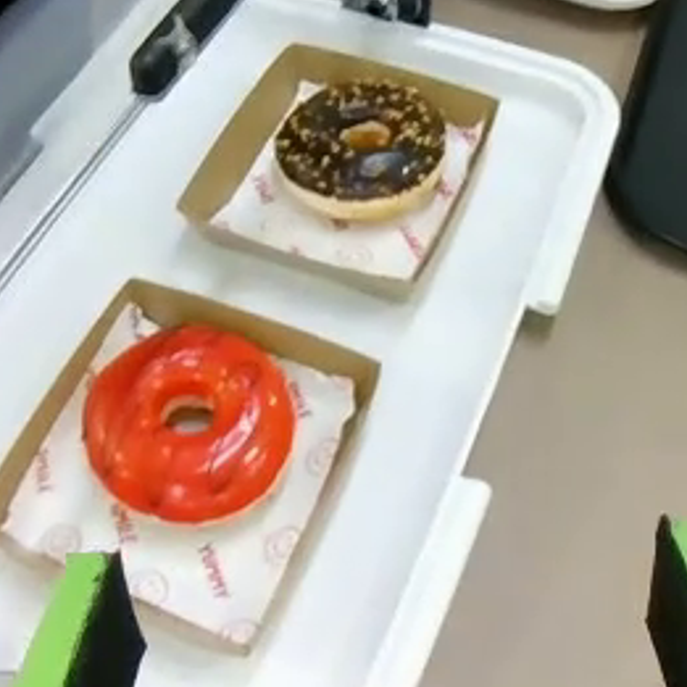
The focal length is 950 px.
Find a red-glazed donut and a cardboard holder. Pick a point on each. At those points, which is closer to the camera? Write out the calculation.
Red-glazed donut: at (175, 475), depth: about 38.6 cm
Cardboard holder: at (304, 61), depth: about 55.4 cm
Comparison: 38.6 < 55.4
Answer: red-glazed donut
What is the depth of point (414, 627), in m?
0.365
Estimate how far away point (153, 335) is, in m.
0.429
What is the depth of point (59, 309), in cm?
47.4
